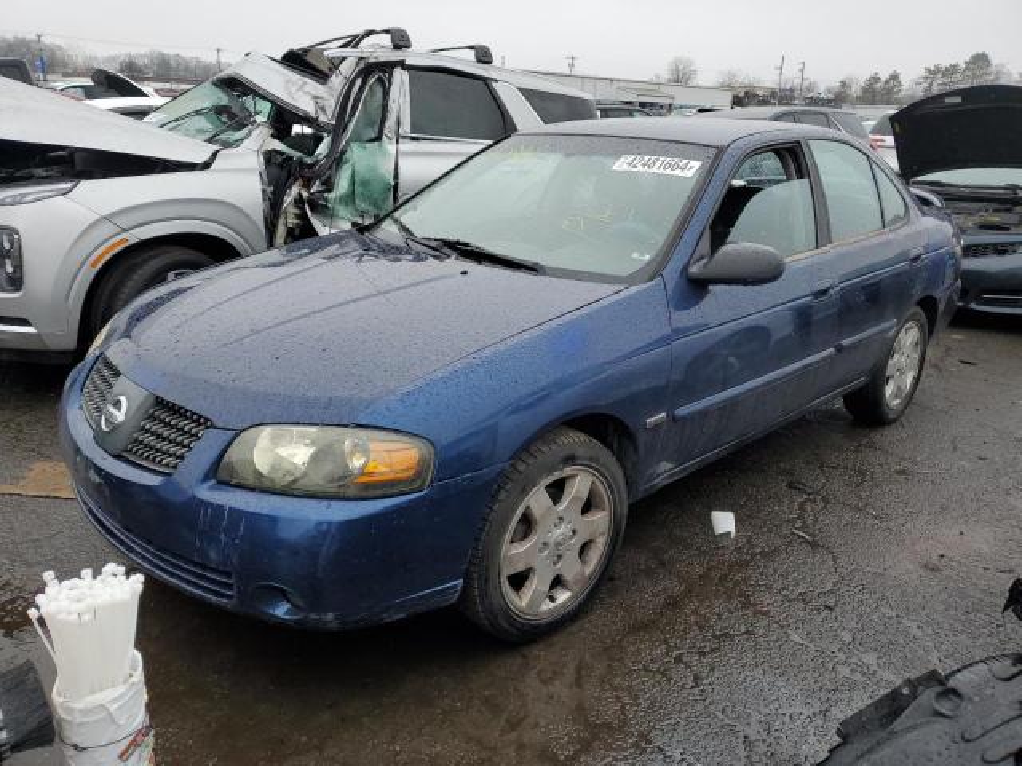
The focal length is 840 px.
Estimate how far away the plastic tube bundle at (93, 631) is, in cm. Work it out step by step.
Edge pixels: (85, 568), (85, 698)
Physical span ~ 24.3 cm
Apparent span = 698 - 568 = 130 px
Distance = focal length * physical span / apparent span = 840 * 24.3 / 130 = 157.0 cm
